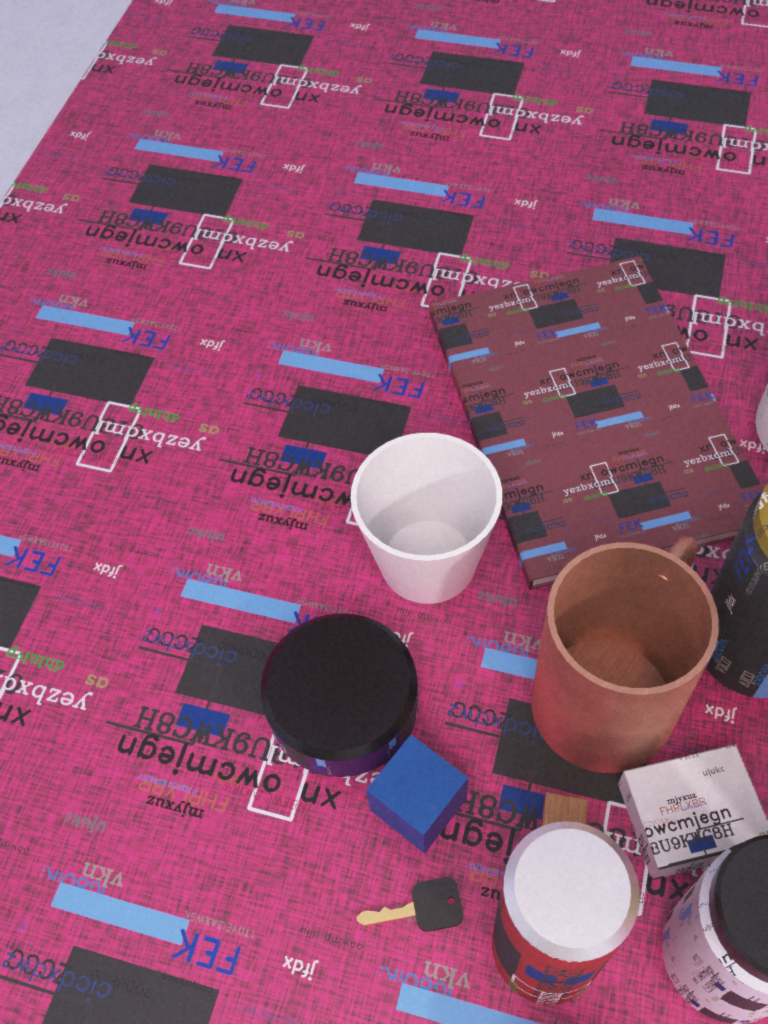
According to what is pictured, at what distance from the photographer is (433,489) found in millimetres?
636

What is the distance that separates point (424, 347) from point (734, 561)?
292 millimetres

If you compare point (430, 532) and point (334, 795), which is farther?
point (430, 532)

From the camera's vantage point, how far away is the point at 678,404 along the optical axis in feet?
2.246

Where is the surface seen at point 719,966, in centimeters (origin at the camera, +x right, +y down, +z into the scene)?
(13.8, 18.7, 43.8)

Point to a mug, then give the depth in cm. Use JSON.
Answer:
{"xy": [624, 642], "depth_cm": 60.4}

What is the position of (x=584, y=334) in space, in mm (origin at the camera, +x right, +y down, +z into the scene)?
(135, -120, 719)

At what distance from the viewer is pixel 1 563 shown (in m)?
0.662

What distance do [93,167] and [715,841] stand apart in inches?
26.51

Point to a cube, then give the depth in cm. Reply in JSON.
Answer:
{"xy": [417, 793], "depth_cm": 53.6}

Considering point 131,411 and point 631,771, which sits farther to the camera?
point 131,411

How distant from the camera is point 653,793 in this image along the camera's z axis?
0.544 metres

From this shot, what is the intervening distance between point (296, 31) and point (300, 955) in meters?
0.756

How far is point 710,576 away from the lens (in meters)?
0.633

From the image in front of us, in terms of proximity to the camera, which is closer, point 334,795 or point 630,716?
point 630,716

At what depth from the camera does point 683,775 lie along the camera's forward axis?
548 mm

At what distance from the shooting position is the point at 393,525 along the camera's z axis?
647mm

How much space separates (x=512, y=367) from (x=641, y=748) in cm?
27.5

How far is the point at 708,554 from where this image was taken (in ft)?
2.101
